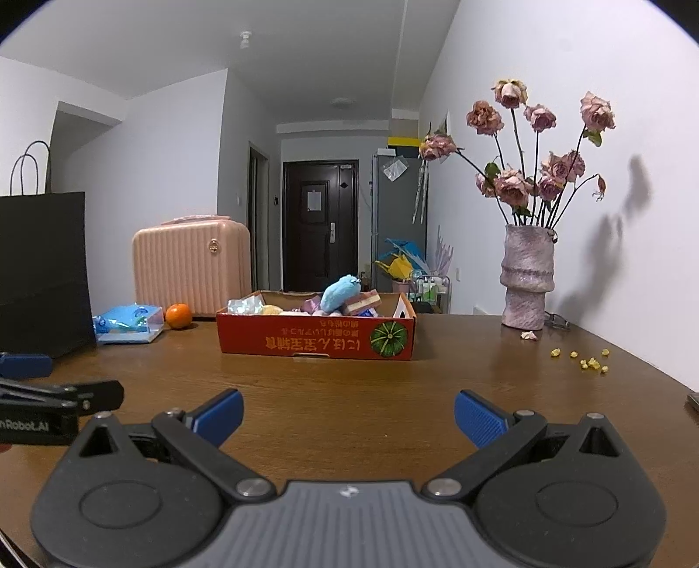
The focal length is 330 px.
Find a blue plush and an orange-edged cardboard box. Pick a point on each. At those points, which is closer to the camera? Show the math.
Blue plush: at (348, 286), depth: about 57.9 cm
Orange-edged cardboard box: at (387, 338), depth: about 50.0 cm
Compare the depths: 50.0 < 57.9
Closer to the camera: orange-edged cardboard box
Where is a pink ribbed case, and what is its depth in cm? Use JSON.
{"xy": [192, 261], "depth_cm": 69.1}
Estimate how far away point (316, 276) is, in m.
5.071
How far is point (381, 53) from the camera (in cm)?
224.8
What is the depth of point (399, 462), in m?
0.269
